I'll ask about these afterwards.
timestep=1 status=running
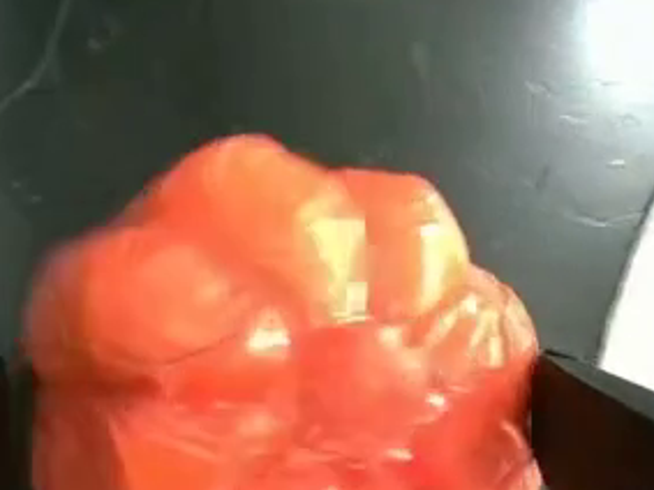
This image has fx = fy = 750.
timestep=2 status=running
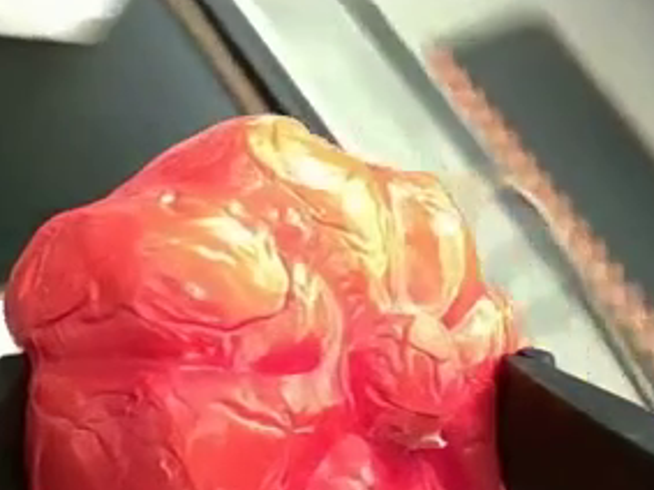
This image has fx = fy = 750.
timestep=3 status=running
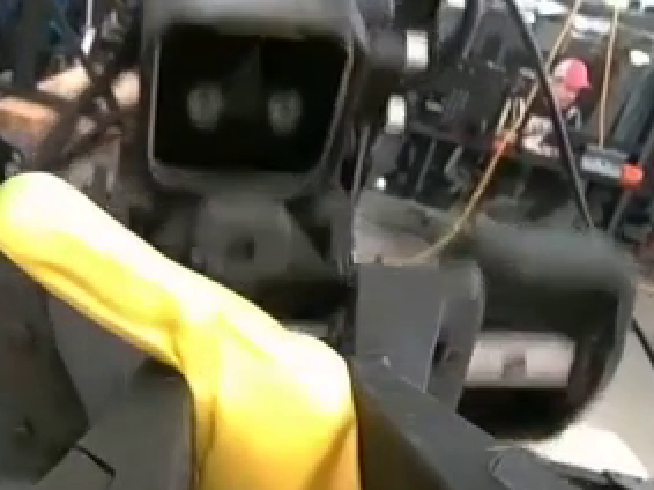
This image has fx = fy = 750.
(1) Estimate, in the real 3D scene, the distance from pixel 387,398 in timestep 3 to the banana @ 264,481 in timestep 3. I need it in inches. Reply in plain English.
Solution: Estimated: 0.7 inches.
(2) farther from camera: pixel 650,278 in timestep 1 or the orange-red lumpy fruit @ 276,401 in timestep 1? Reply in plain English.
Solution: That would be pixel 650,278 in timestep 1.
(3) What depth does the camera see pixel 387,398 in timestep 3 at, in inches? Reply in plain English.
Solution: Looks like 3.5 inches.
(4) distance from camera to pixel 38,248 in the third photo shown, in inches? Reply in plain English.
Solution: About 3.8 inches.
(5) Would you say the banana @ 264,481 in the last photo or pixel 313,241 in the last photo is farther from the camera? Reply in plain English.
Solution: The farther one is pixel 313,241 in the last photo.
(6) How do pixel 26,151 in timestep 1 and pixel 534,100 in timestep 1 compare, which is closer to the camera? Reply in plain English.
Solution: The closer one is pixel 26,151 in timestep 1.
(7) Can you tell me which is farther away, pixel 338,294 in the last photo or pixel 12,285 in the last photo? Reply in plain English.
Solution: Pixel 338,294 in the last photo, it's more distant.
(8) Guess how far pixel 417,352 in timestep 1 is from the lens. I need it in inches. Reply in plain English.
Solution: Roughly 4.1 inches.
